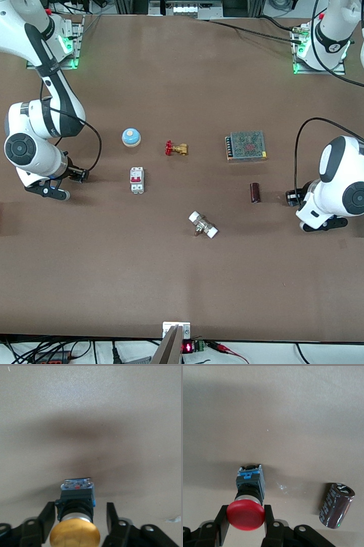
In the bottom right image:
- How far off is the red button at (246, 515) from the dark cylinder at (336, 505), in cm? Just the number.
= 13.3
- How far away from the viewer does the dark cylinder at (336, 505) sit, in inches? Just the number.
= 7.7
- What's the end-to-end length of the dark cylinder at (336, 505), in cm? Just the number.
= 6.6
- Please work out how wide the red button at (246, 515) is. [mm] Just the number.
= 36
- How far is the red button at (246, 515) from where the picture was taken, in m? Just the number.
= 0.135
